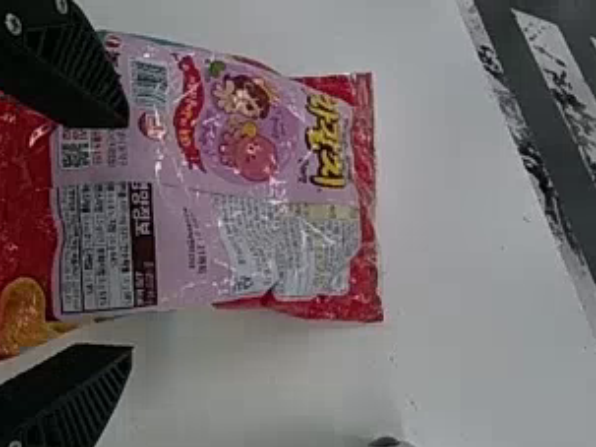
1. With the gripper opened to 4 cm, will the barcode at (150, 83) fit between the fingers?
yep
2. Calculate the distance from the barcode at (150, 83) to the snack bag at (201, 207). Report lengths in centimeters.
Close to 6.6 cm.
